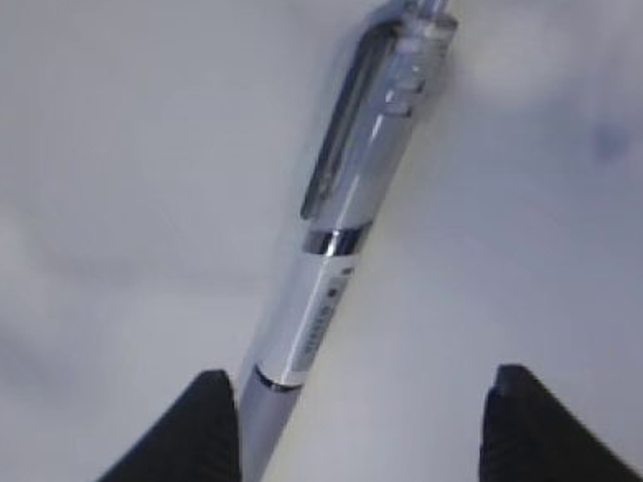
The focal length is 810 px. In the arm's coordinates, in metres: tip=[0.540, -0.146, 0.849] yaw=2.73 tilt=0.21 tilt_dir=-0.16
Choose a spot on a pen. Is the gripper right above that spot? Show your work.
Pen: pixel (352, 203)
Where the gripper would land: (402, 227)
Gap right in the picture: about -0.009 m
Gap up in the picture: about 0.009 m
Picture right, in the arm's axes = (cos(yaw), sin(yaw)) = (cos(2.73), sin(2.73)) = (-0.916, 0.400)
Picture up, in the arm's axes = (-sin(yaw), cos(yaw)) = (-0.400, -0.916)
Move = gap right * picture right + gap up * picture up = -0.009 * (-0.916, 0.400) + 0.009 * (-0.400, -0.916) = (0.005, -0.012) m
Goal = tip + move = (0.540, -0.146) + (0.005, -0.012) = (0.545, -0.158) m
Length of the move = sqrt(0.005^2 + (-0.012)^2) = 0.013 m
Lined up (within 0.02 m)? 0.013 < 0.02, so yes
